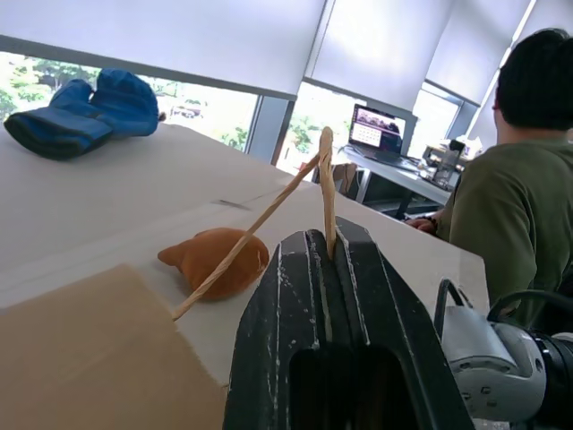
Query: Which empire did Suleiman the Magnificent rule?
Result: Suleiman the Magnificent ruled the Ottoman Empire.
Query: Which is nearer to the camera, would you say: the spot at pixel [551, 342] or the spot at pixel [513, 79]?
Result: The spot at pixel [551, 342] is closer.
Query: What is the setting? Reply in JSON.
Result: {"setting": "indoor room with large windows and blinds"}
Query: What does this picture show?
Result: A black gripper holds a twisted paper handle above a table with a brown object and a blue fabric item, while a person in a green shirt sits near a laptop by the windows.
Query: Of the twisted paper handle at [324, 184] and the spot at pixel [528, 106], which sits deeper in the scene?
Result: The spot at pixel [528, 106] is the more distant one.
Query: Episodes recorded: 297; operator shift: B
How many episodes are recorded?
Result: 297 episodes
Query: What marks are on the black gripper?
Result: The black gripper has pale scratches and scuffs along its edges.
